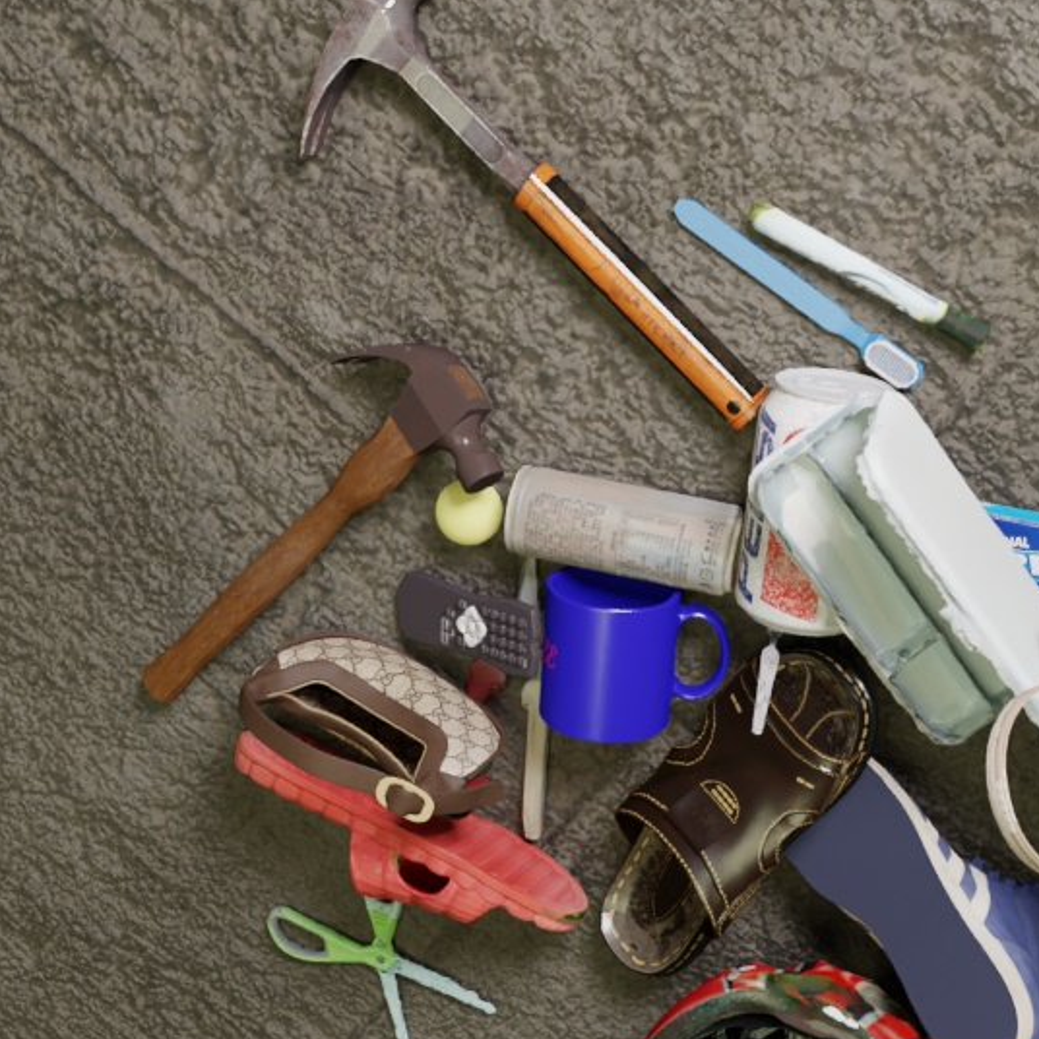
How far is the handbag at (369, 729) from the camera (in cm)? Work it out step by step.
Edge pixels: (254, 673), (500, 793)
Actual size across the line of sight ≈ 16.5 cm
Size in pixels = sqrt((500 - 254)^2 + (793 - 673)^2) = 274 px
Focal length ≈ 1780 px
Distance from the camera = focal length * actual size / size in pixels = 1780 * 16.5 / 274 = 107.2 cm
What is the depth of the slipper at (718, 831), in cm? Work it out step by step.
Edge pixels: (843, 666), (605, 943)
Actual size across the line of sight ≈ 21.9 cm
Size in pixels = sqrt((843 - 605)^2 + (943 - 666)^2) = 365 px
Distance from the camera = focal length * actual size / size in pixels = 1780 * 21.9 / 365 = 106.8 cm
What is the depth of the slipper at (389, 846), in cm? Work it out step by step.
Edge pixels: (236, 766), (586, 895)
Actual size across the line of sight ≈ 23.7 cm
Size in pixels = sqrt((586 - 236)^2 + (895 - 766)^2) = 373 px
Distance from the camera = focal length * actual size / size in pixels = 1780 * 23.7 / 373 = 113.1 cm
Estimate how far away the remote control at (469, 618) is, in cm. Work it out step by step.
Edge pixels: (395, 599), (544, 647)
Actual size across the line of sight ≈ 9.5 cm
Size in pixels = sqrt((544 - 395)^2 + (647 - 599)^2) = 157 px
Distance from the camera = focal length * actual size / size in pixels = 1780 * 9.5 / 157 = 107.7 cm
